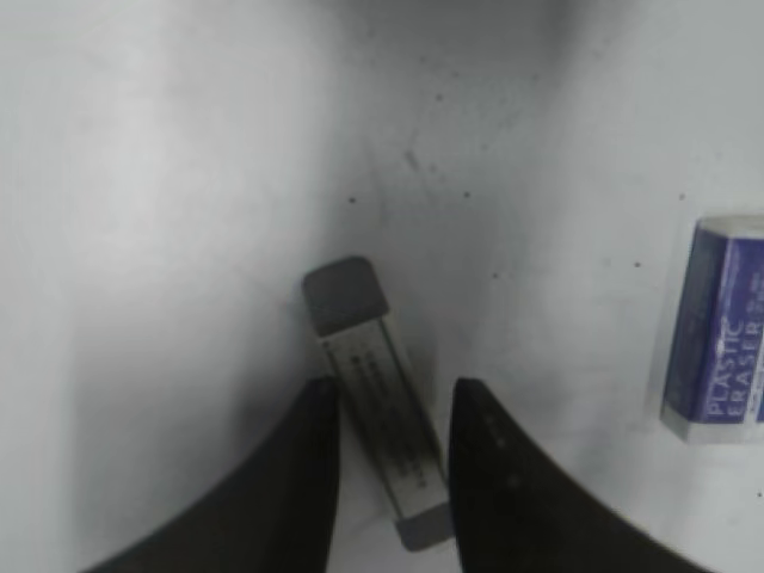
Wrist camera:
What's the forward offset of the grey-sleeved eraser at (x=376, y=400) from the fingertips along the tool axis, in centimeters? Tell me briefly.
The approach-axis offset between the TCP and the grey-sleeved eraser at (x=376, y=400) is 0.8 cm.

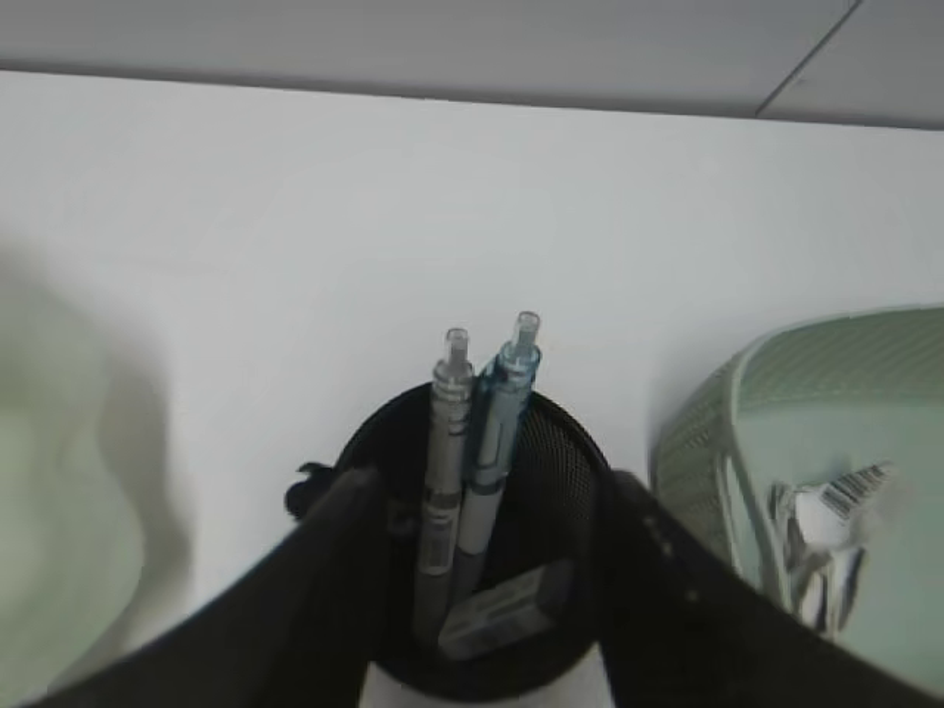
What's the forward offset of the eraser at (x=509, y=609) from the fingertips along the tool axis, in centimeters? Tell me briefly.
The approach-axis offset between the TCP and the eraser at (x=509, y=609) is 6.2 cm.

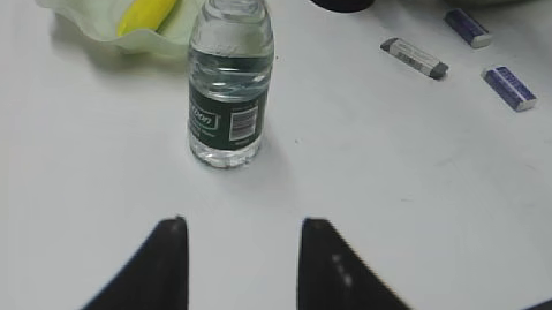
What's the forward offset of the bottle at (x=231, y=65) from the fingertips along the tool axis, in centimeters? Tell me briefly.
The approach-axis offset between the TCP and the bottle at (x=231, y=65) is 24.8 cm.

